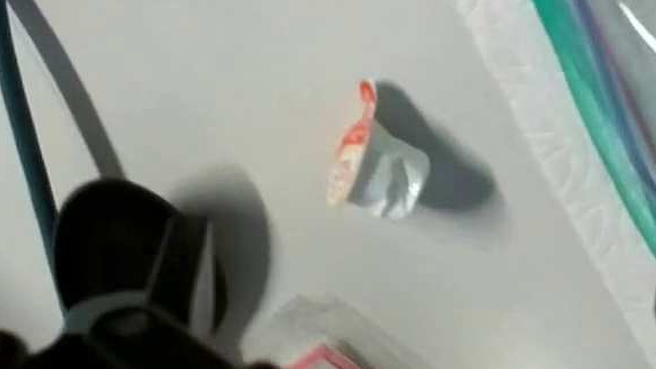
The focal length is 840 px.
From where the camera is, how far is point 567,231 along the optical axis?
316 mm

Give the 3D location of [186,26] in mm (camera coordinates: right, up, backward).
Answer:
(-51, 57, -301)

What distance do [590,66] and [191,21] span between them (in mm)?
137

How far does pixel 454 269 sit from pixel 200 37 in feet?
0.434

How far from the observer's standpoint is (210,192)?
1.096 feet

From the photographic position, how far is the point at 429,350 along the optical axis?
0.353 meters

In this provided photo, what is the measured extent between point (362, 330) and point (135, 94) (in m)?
0.135

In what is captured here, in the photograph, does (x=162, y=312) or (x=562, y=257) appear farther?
(x=562, y=257)

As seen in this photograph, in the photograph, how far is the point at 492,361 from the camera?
13.77 inches

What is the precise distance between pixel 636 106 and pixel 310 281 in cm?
14.2

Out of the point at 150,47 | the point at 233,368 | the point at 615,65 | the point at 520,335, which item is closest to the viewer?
the point at 233,368

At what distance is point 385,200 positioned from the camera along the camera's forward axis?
0.951ft

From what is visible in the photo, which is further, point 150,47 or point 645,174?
point 150,47

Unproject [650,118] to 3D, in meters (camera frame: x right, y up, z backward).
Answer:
(0.107, 0.022, -0.286)

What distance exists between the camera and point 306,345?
14.17 inches

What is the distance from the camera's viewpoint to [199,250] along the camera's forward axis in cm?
14.0

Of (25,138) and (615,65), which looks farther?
(25,138)

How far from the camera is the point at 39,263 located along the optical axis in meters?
0.369

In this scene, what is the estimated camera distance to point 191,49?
0.305 m

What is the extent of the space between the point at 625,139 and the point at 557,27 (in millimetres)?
43

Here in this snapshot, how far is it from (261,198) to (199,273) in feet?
0.644

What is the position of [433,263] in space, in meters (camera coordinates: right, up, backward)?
(0.041, -0.031, -0.332)

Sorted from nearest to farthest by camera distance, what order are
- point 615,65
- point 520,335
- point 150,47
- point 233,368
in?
point 233,368, point 615,65, point 150,47, point 520,335
